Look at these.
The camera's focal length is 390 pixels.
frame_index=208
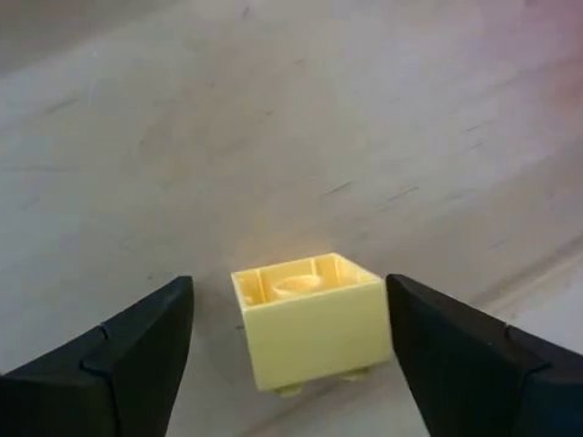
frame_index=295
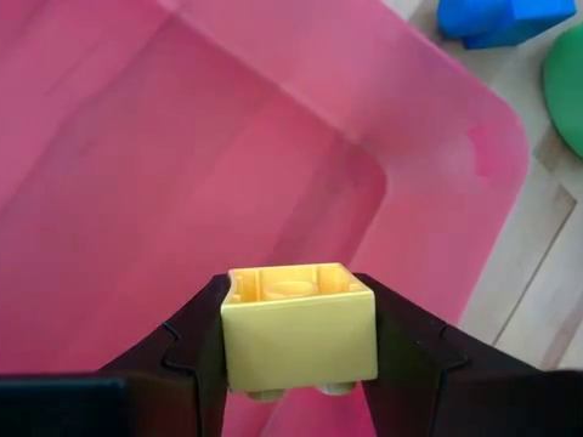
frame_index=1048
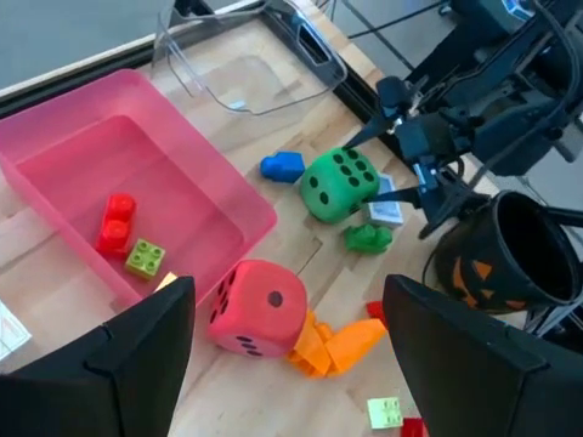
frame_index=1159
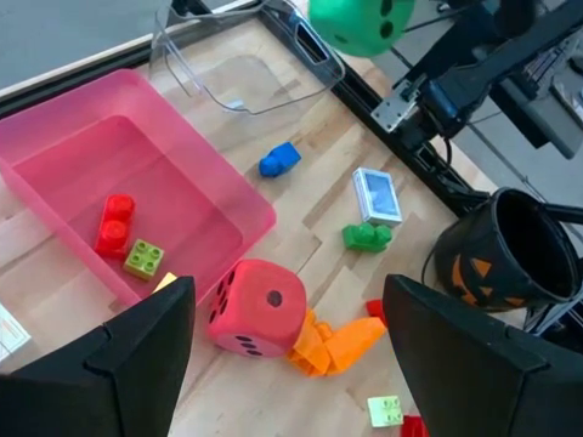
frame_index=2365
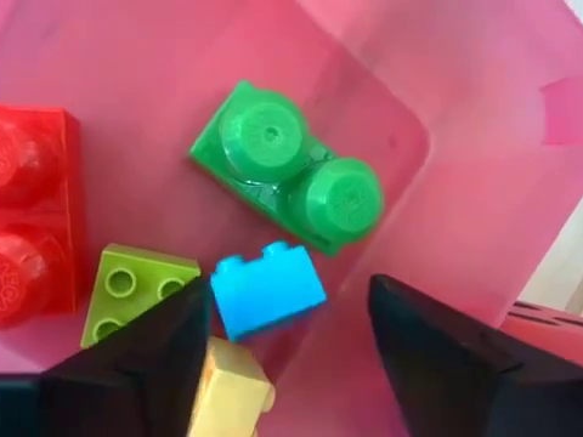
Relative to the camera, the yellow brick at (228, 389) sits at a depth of 120 mm.
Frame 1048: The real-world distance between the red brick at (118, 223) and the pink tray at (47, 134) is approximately 133 mm.
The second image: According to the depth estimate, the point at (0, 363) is 140 mm from the camera.
